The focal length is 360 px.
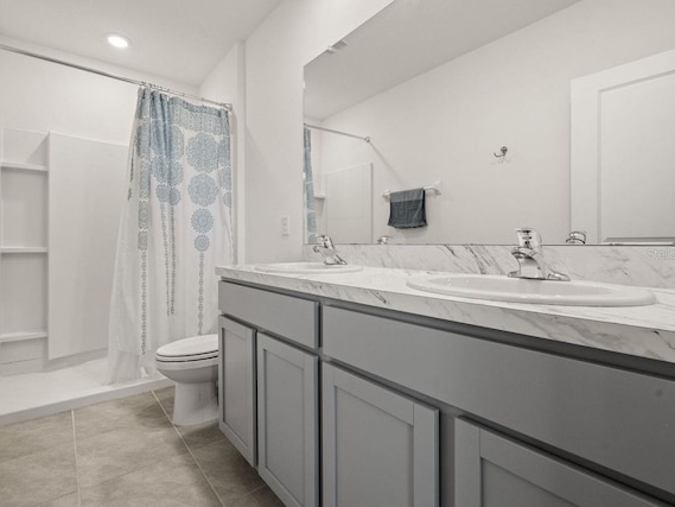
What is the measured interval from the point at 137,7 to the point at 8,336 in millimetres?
2368

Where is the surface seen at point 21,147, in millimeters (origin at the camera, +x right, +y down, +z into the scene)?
(-2250, -752, 2502)

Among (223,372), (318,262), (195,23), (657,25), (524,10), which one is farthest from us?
(195,23)

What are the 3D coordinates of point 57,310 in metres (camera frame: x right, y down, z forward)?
(-2.05, 0.42, 2.58)

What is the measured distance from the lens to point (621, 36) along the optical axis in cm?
97

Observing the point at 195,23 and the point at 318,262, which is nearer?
the point at 318,262

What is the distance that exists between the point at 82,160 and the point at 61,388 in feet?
5.36

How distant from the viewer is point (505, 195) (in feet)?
3.97

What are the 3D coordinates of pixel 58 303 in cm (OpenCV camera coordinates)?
(-205, 37, 258)

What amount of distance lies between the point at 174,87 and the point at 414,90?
2589 millimetres

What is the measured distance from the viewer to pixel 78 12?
2.23 meters

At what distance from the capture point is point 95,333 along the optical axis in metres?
2.74

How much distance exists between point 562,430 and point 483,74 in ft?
3.79

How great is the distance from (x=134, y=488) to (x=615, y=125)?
2064 millimetres

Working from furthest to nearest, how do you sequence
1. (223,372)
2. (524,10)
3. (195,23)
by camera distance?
(195,23) > (223,372) > (524,10)

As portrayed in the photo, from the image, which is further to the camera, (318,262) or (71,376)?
(71,376)

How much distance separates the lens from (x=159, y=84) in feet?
10.1

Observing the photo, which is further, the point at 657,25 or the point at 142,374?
the point at 142,374

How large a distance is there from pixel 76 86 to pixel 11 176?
84 centimetres

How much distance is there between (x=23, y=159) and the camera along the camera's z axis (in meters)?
2.51

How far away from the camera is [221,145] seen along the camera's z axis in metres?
2.62

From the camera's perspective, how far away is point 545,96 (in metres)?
1.12

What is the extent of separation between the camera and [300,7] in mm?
2030
